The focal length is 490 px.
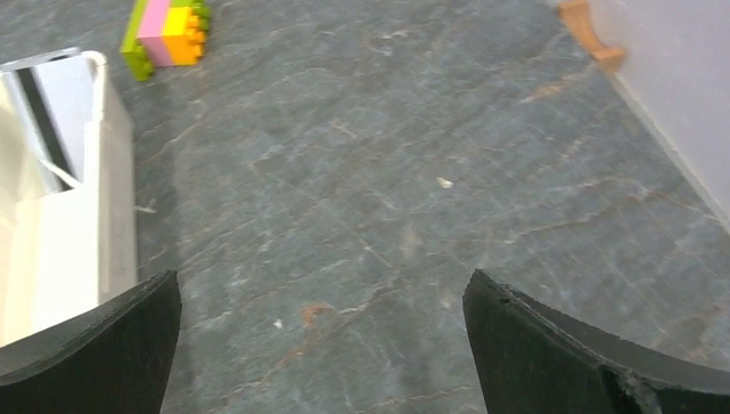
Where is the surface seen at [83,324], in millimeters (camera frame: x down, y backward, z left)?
(24, -95, 58)

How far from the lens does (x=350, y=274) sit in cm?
30.6

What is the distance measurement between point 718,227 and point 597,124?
9.9 cm

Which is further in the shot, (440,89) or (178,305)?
(440,89)

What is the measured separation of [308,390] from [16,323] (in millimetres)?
185

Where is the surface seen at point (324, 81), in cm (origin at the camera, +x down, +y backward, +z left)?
(-9.8, -38.9, 3.3)

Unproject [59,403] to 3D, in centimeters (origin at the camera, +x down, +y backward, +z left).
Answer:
(3.3, -7.7, 5.1)

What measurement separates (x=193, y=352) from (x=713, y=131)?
38.3 centimetres

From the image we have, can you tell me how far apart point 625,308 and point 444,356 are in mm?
109

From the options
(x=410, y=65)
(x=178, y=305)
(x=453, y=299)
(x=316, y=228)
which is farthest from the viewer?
(x=410, y=65)

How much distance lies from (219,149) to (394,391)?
0.685ft

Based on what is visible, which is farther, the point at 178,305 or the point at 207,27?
the point at 207,27

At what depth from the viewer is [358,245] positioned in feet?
1.036

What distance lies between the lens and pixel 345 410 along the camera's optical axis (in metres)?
0.265

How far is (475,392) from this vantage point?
270 mm

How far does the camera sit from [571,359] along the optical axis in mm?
87

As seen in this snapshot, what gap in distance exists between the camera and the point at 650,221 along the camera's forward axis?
0.322m

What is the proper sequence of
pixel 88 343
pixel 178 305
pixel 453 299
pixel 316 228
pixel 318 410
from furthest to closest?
pixel 316 228, pixel 453 299, pixel 318 410, pixel 178 305, pixel 88 343

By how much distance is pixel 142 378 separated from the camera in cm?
11.3

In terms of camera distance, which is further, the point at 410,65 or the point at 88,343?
the point at 410,65

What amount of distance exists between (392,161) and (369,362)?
0.140m

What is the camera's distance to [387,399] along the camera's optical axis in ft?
0.879

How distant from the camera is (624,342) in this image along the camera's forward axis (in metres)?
0.095
